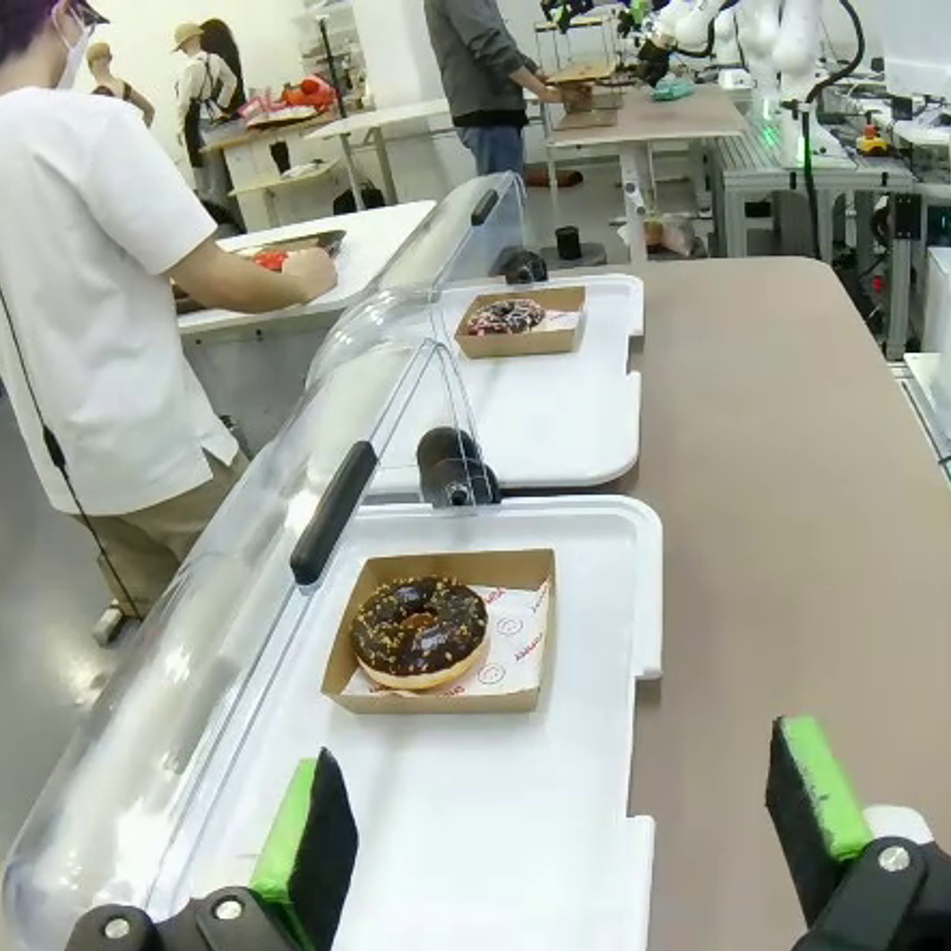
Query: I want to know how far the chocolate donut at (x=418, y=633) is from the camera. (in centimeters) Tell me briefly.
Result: Looking through the camera, the chocolate donut at (x=418, y=633) is about 50.6 centimeters away.
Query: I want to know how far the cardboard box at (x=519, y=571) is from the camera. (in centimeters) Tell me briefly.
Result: Looking through the camera, the cardboard box at (x=519, y=571) is about 56.3 centimeters away.
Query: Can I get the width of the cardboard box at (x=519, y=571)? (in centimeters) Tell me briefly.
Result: Width-wise, the cardboard box at (x=519, y=571) comes in at 14.7 centimeters.
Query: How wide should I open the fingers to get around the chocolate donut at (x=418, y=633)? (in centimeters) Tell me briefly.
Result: The chocolate donut at (x=418, y=633) measures 9.1 centimeters across.
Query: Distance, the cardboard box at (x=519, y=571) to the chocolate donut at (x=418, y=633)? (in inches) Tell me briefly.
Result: The distance from the cardboard box at (x=519, y=571) to the chocolate donut at (x=418, y=633) is 3.8 inches.
